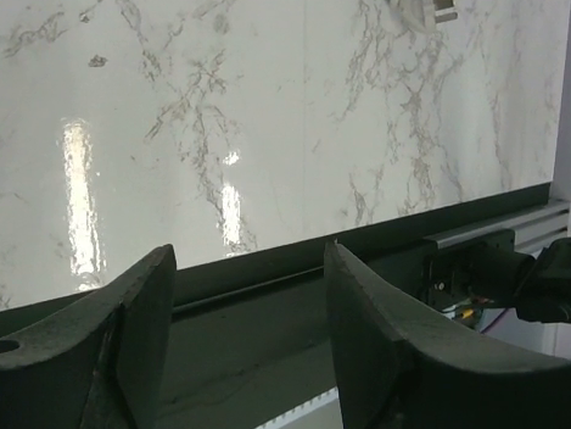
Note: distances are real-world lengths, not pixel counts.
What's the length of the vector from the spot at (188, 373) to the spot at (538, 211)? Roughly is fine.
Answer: Somewhere around 23 in.
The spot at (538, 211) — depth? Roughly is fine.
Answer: I'd estimate 29 in.
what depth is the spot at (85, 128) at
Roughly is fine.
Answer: Approximately 11 in.
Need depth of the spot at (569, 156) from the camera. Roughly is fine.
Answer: The spot at (569, 156) sits about 31 in away.
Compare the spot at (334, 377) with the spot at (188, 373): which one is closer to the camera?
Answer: The spot at (188, 373) is in front.
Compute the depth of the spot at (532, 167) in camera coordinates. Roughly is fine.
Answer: I'd say 27 in.
